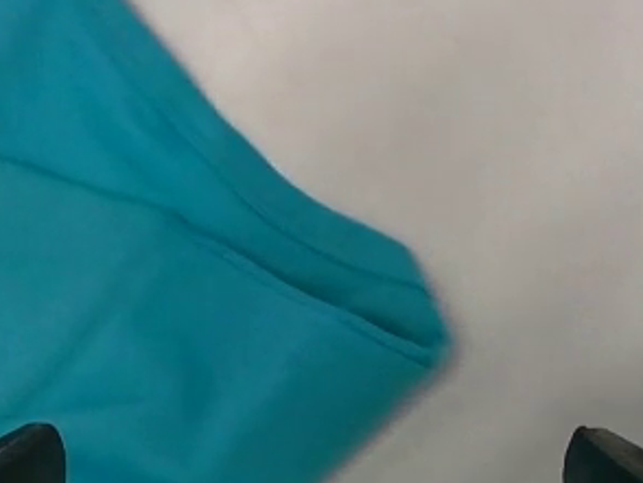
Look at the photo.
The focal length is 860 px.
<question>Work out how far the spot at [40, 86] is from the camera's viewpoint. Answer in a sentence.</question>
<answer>The estimated depth of the spot at [40, 86] from the camera is 29.1 centimetres.</answer>
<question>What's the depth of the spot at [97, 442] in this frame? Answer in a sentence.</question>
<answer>Relative to the camera, the spot at [97, 442] sits at a depth of 25.5 centimetres.</answer>
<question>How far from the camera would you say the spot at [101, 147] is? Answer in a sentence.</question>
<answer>Measured from the camera, the spot at [101, 147] is 28.3 centimetres away.</answer>
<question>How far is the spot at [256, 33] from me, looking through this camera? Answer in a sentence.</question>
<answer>The spot at [256, 33] is at a depth of 29.0 centimetres.</answer>
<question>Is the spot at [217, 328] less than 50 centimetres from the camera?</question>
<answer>Yes.</answer>
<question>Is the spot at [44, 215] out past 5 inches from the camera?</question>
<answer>Yes.</answer>
